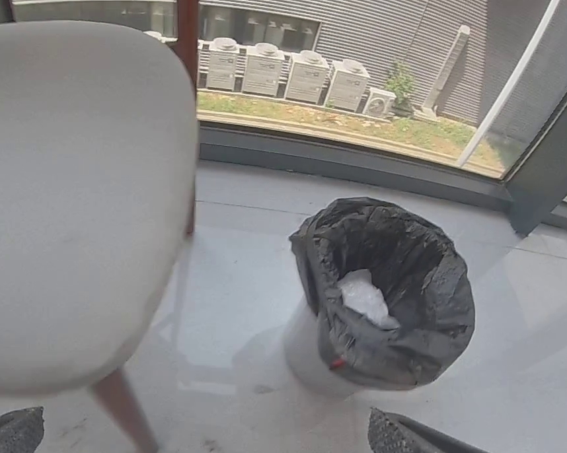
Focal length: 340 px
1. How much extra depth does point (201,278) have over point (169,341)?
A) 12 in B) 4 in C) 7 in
B) 4 in
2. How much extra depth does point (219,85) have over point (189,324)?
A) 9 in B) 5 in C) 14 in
A) 9 in
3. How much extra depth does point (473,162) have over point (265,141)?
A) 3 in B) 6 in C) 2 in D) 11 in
B) 6 in
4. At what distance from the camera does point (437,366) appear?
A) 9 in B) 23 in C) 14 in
C) 14 in
